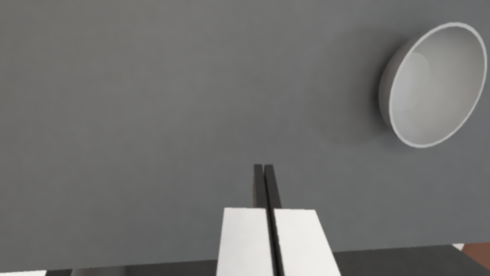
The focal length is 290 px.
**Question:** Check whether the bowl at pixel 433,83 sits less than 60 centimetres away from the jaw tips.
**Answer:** Yes.

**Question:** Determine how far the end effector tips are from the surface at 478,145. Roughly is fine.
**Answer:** ~39 centimetres.

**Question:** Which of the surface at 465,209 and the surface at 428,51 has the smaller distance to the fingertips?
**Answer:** The surface at 428,51.

